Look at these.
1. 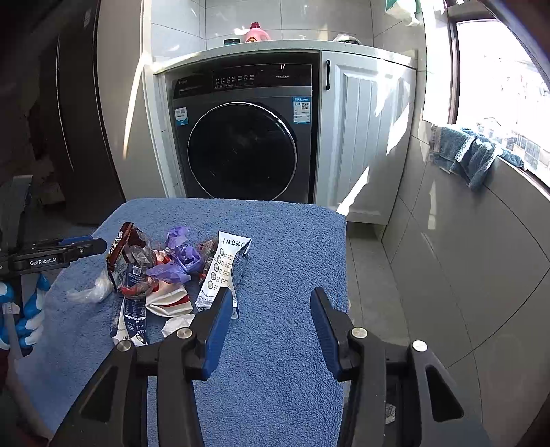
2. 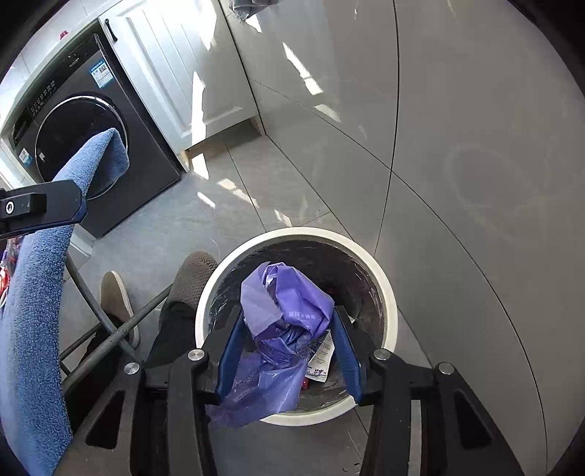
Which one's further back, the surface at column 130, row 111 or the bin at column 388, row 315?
The surface at column 130, row 111.

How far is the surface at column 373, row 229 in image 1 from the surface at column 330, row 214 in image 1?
0.867 m.

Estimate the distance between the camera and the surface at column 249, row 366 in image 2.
0.111 m.

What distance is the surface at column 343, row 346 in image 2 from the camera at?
0.092 m.

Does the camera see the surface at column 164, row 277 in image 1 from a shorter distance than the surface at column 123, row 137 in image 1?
Yes.

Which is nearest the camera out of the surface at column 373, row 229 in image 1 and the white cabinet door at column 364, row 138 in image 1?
The white cabinet door at column 364, row 138 in image 1.

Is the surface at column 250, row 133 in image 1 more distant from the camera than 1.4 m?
No.

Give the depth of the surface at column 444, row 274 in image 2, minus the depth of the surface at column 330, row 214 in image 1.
-0.161 m.

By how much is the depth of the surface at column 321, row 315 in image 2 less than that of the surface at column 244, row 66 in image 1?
0.488 m.

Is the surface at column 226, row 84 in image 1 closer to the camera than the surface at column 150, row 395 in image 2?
No.

